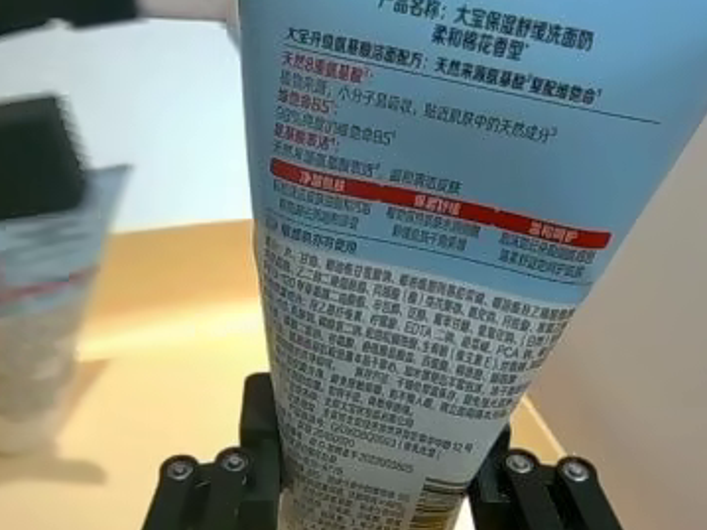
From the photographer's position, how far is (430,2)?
3.92 inches

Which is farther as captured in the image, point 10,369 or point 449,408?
point 10,369

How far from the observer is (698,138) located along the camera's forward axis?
360 mm

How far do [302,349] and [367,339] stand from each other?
13mm

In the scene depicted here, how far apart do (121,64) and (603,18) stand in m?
0.61

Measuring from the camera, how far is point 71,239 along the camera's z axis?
0.33m

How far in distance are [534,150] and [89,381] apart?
0.39 m

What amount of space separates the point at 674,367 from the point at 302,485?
0.28 meters

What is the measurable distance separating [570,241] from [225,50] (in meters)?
0.63

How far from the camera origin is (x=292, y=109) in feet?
0.36

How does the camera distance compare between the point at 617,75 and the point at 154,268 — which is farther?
the point at 154,268

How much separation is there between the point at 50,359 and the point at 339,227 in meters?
0.28

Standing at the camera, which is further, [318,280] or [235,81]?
[235,81]

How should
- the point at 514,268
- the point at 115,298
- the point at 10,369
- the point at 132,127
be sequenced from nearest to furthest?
1. the point at 514,268
2. the point at 10,369
3. the point at 115,298
4. the point at 132,127

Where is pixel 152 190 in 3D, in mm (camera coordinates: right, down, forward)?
(-146, -54, 556)

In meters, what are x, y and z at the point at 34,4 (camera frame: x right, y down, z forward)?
(-0.080, -0.065, 0.189)

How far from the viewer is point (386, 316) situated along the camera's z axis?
0.13m

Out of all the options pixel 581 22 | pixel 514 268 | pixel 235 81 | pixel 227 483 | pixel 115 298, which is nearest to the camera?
pixel 581 22

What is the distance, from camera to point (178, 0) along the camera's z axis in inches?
28.79

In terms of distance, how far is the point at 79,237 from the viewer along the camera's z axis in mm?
327

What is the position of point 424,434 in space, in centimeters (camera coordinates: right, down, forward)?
(1.3, 3.1, 14.2)

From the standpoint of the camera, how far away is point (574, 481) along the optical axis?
149 millimetres

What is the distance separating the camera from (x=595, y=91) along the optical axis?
0.10 meters
